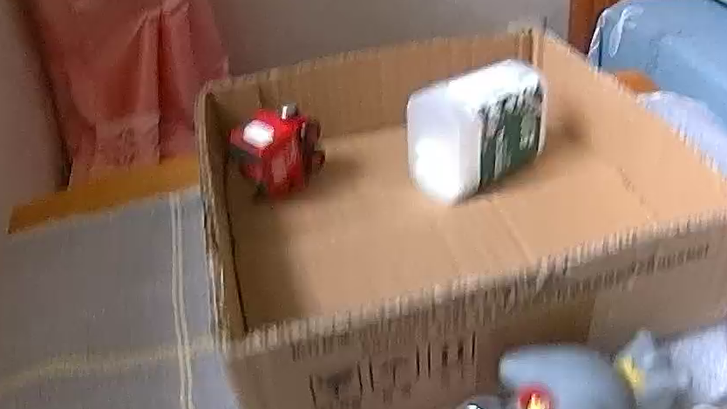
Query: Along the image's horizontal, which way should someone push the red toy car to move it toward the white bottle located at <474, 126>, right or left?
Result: right
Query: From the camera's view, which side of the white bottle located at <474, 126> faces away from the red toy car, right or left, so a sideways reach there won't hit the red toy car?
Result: right
